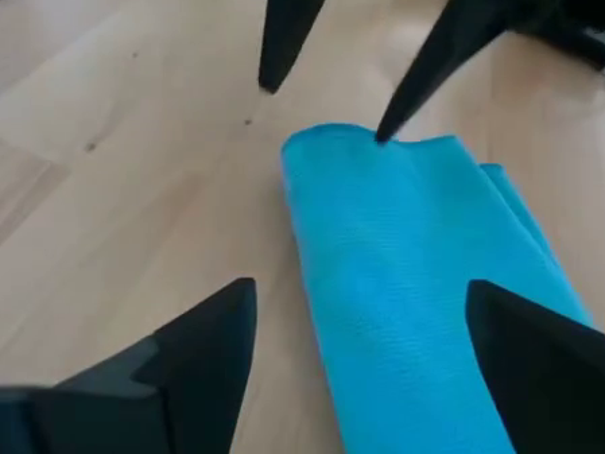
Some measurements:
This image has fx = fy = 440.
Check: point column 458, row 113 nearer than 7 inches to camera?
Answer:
no
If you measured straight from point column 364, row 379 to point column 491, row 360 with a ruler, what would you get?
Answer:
2.6 inches
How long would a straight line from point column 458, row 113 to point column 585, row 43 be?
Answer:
8.6 inches
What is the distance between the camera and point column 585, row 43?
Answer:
15.9 inches
